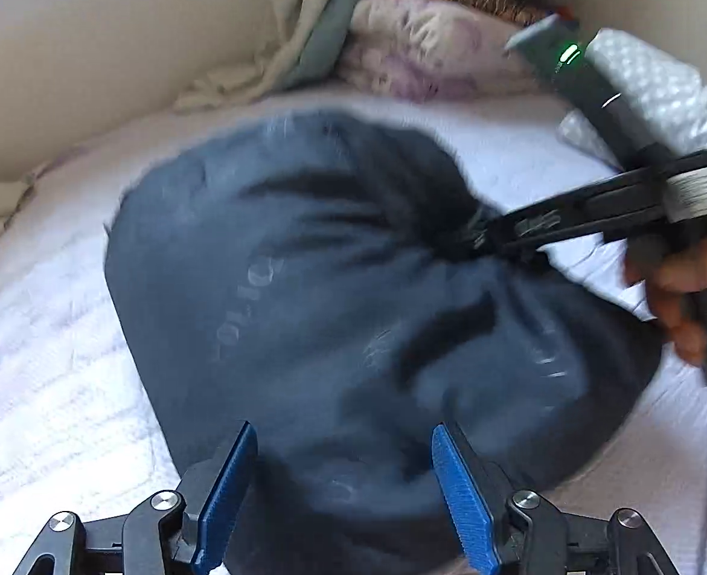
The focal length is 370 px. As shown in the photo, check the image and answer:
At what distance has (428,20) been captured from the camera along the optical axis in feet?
1.573

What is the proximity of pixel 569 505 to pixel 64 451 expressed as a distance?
0.408 metres

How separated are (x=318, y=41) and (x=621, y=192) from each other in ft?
2.211

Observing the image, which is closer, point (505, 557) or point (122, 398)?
point (505, 557)

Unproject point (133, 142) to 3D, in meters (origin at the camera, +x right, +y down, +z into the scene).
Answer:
(-0.434, -0.306, 0.612)

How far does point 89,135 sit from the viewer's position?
2.113 feet

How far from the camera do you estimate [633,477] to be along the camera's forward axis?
191mm

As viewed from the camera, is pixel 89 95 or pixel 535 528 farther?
pixel 89 95

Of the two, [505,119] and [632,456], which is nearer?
[632,456]

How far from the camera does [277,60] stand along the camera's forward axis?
0.627 meters

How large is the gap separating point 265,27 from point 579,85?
0.843 m

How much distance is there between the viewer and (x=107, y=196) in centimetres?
48.1

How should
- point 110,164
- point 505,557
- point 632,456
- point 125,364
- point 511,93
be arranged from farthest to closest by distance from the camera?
point 511,93, point 110,164, point 125,364, point 632,456, point 505,557

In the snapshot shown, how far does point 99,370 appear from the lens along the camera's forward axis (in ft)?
0.932

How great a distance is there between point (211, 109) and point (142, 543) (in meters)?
0.796

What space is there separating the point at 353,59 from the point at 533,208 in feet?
2.196

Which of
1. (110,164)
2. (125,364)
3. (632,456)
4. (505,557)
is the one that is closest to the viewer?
(505,557)

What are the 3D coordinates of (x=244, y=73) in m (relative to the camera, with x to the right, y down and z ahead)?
(-0.232, -0.480, 0.698)

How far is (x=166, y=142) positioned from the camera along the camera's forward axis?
0.584 m

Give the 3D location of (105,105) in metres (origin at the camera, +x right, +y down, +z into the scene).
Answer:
(-0.544, -0.434, 0.629)

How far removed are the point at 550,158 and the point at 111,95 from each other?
2.848 feet

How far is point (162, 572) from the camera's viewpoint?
0.045m

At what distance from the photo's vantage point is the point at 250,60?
2.513ft
